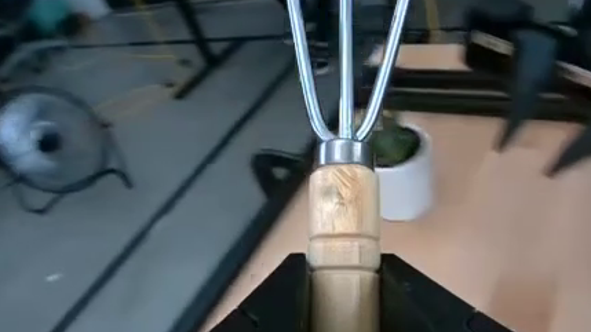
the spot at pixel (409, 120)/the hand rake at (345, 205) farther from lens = The spot at pixel (409, 120).
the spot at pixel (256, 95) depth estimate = 9 feet.
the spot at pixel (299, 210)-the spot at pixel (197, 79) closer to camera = The spot at pixel (299, 210).
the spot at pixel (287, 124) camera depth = 7 feet.
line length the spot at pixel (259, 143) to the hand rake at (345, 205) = 7 feet.
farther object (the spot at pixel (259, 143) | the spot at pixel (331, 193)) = The spot at pixel (259, 143).
